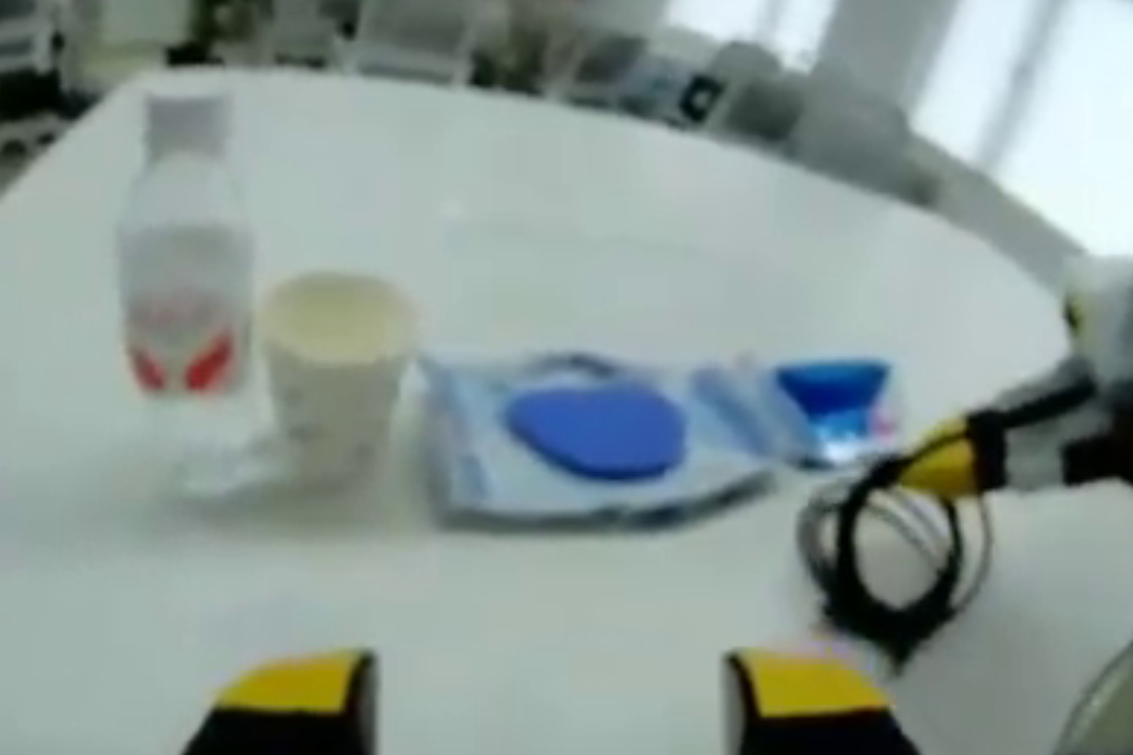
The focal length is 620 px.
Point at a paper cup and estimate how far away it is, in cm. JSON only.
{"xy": [335, 326], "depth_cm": 24.8}
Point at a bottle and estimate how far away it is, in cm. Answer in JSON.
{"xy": [185, 244], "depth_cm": 17.6}
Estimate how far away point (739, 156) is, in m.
1.189
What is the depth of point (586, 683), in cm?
23.4
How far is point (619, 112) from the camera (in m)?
2.655
